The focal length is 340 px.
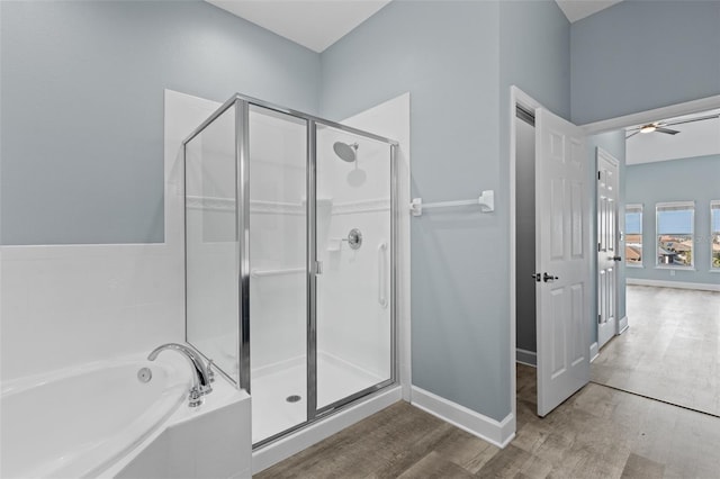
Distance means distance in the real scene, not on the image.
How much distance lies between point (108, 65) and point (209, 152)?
2.76ft

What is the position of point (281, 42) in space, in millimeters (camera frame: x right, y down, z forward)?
(-696, -1759, 3041)

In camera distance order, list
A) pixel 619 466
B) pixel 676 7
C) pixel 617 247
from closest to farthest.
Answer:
pixel 619 466 → pixel 676 7 → pixel 617 247

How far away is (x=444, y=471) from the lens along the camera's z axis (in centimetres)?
177

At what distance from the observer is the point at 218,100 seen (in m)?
2.62

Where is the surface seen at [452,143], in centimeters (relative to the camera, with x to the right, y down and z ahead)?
(61, -63, 225)

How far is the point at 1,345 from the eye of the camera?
178 cm

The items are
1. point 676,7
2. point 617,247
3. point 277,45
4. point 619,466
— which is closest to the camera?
point 619,466

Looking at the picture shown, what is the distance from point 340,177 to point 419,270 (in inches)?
34.4

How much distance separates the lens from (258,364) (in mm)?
2080

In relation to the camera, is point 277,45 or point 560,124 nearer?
point 560,124

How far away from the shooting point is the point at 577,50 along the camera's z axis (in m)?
2.79

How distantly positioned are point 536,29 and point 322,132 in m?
1.66

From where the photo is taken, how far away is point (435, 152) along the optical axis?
2342 mm

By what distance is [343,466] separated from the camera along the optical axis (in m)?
1.81

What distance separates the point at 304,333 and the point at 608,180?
12.5 feet

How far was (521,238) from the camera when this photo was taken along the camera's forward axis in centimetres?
341

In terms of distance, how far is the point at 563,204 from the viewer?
2502 millimetres

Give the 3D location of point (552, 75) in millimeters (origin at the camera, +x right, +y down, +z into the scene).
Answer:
(1454, -1233, 2572)

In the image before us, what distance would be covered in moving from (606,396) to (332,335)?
7.06ft

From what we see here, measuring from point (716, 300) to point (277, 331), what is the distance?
812 centimetres

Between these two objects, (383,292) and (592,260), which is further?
(592,260)
